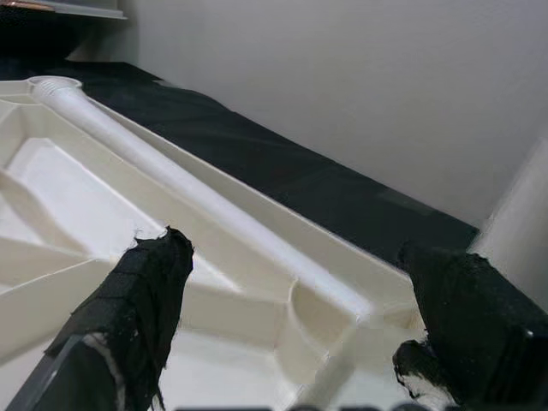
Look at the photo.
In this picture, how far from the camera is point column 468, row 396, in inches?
2.8 inches

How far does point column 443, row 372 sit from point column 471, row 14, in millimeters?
430 millimeters

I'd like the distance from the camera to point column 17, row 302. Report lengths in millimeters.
160 millimeters

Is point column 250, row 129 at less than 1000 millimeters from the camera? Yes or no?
yes

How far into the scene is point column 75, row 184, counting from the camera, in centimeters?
28.8 centimeters

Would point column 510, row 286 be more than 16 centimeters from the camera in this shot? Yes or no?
no

